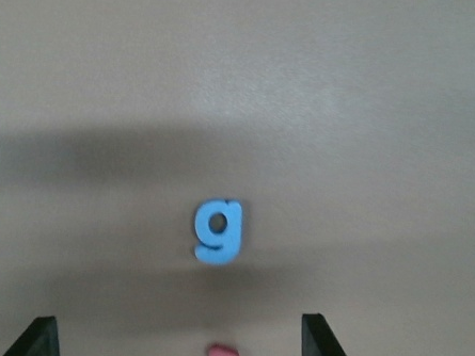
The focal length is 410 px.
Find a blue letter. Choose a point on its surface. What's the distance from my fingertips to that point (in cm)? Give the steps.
Where the fingertips would meet: at (181, 321), depth: about 16.4 cm
Blue letter: at (219, 248), depth: about 21.8 cm
Forward = object depth - fingertip depth = 21.8 - 16.4 = 5.4 cm
Right of the fingertips: about 1.7 cm
Down from the fingertips: about -1.9 cm
Distance = sqrt(forward^2 + right^2 + down^2) = sqrt(5.4^2 + 1.7^2 + (-1.9)^2) = 6.0 cm
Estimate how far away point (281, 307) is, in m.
0.226
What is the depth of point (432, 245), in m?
0.223
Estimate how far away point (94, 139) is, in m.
0.215
